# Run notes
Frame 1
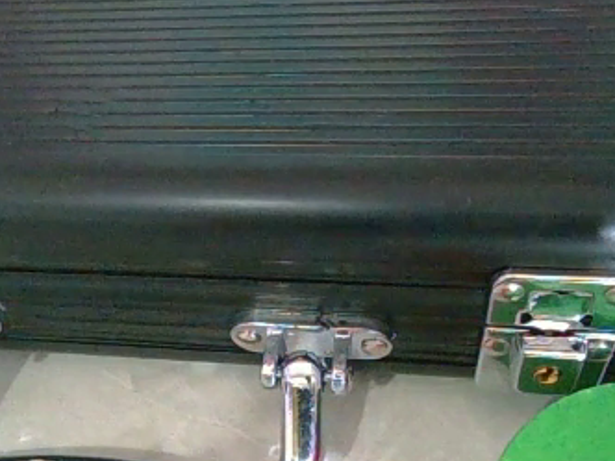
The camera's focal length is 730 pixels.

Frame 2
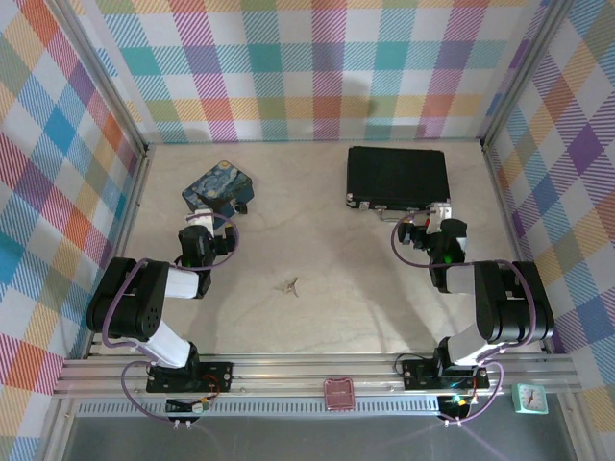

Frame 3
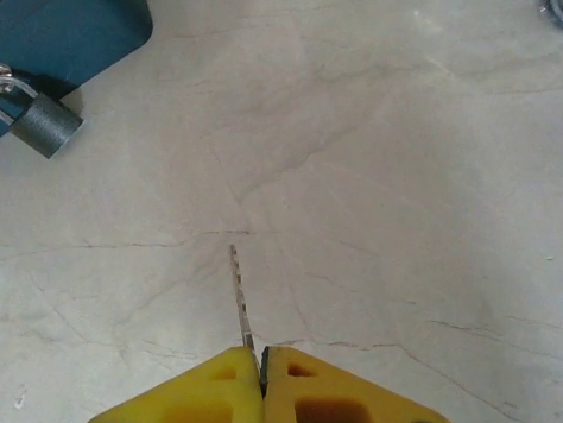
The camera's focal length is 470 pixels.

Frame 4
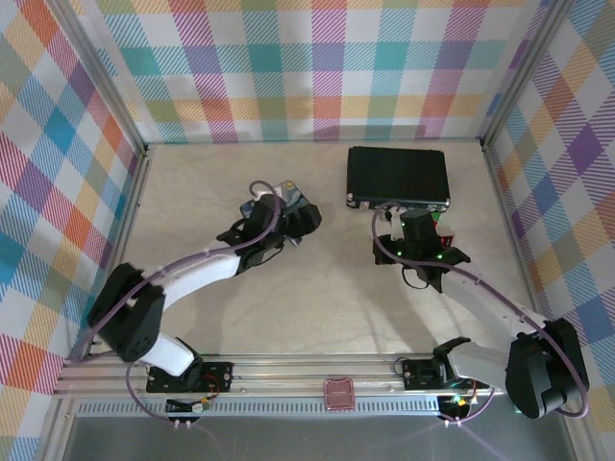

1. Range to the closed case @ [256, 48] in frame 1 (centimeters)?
17.6cm
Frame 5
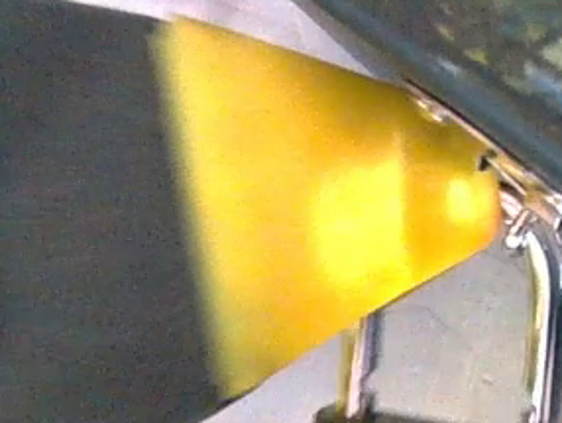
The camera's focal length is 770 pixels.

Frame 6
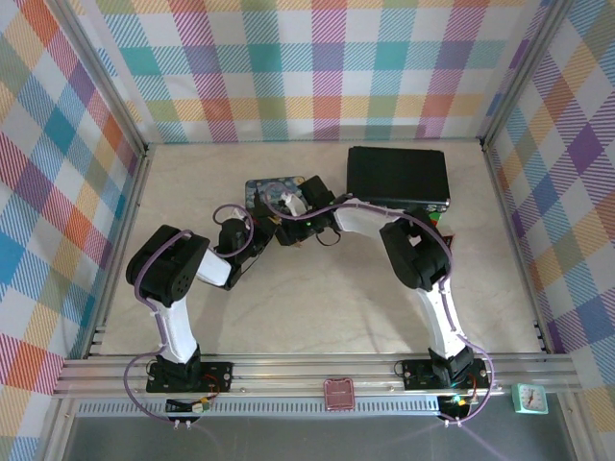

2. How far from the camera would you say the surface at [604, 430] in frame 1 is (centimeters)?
13.8cm
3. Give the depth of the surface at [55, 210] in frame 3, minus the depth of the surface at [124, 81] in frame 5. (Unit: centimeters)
19.7cm
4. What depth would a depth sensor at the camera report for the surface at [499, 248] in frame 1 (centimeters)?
13.9cm
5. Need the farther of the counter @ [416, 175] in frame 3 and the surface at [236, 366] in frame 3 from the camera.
the counter @ [416, 175] in frame 3
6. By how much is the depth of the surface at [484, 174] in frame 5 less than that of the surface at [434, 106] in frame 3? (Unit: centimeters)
11.9cm
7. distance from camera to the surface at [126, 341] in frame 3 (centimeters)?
23.3cm
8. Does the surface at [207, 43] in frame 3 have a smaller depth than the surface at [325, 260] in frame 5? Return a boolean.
false
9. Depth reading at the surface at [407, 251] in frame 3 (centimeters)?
19.6cm
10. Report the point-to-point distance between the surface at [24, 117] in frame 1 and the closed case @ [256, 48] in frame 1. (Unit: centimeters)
5.5cm
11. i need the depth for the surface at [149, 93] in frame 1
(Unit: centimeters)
16.8cm
